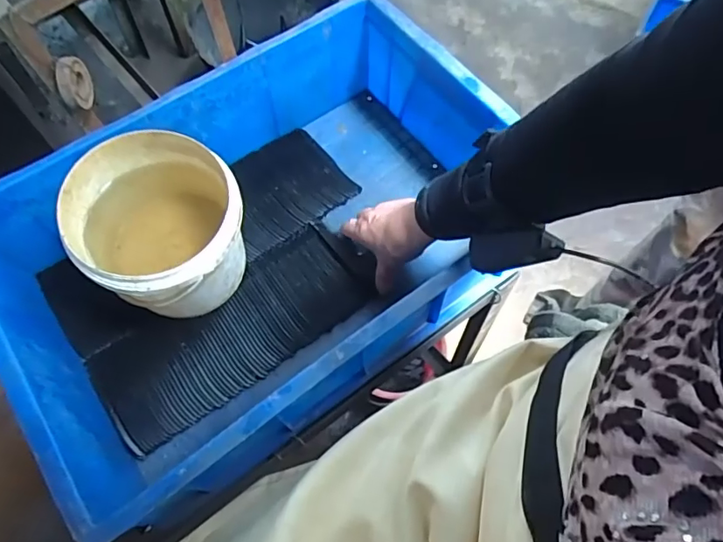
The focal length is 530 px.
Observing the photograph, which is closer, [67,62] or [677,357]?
[677,357]

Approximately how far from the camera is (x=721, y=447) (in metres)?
0.14

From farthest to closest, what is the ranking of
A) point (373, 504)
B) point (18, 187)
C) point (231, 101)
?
point (231, 101)
point (18, 187)
point (373, 504)

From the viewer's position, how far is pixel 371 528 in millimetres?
386

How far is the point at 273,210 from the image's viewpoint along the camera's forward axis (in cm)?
65.2

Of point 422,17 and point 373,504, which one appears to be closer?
point 373,504

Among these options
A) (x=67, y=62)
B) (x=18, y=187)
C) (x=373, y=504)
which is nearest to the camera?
(x=373, y=504)

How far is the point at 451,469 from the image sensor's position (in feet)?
1.16

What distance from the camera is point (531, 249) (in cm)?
39.5

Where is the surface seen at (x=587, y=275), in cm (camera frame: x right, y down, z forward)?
(56.1, 1.2, 131.2)

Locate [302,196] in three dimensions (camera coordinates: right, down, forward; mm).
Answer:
(-74, -93, 659)

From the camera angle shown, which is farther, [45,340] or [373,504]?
[45,340]

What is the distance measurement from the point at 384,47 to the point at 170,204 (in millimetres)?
316

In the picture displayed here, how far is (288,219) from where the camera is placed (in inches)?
25.59

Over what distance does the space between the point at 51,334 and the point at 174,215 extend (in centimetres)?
17.7

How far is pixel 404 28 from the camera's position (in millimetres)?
587

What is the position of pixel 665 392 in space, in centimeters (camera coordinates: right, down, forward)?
(9.1, 3.6, 15.8)

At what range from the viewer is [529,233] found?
0.40 metres

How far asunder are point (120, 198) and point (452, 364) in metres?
0.66

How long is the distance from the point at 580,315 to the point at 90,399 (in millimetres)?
498

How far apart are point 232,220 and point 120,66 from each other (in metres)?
1.01

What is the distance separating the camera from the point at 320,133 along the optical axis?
2.297 feet

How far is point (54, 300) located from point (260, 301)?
235 mm
